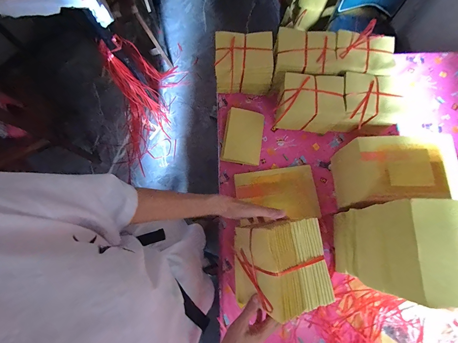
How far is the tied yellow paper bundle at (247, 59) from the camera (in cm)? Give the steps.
Edges: (243, 33), (243, 93)
Actual size ≈ 18.2 cm
Apparent size = 93 - 33 = 60 px
Focal length ≈ 230 px
Distance from the camera = focal length · actual size / apparent size = 230 · 18.2 / 60 = 69.8 cm
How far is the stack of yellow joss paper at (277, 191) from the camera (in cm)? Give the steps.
Edges: (236, 197), (315, 187)
Actual size ≈ 23.4 cm
Apparent size = √((315 - 236)² + (197 - 187)²) = 80 px
Distance from the camera = focal length · actual size / apparent size = 230 · 23.4 / 80 = 67.3 cm
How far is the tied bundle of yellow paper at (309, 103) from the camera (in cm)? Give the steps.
Edges: (276, 110), (345, 110)
Actual size ≈ 20.7 cm
Apparent size = 345 - 276 = 69 px
Distance from the camera = focal length · actual size / apparent size = 230 · 20.7 / 69 = 69.0 cm
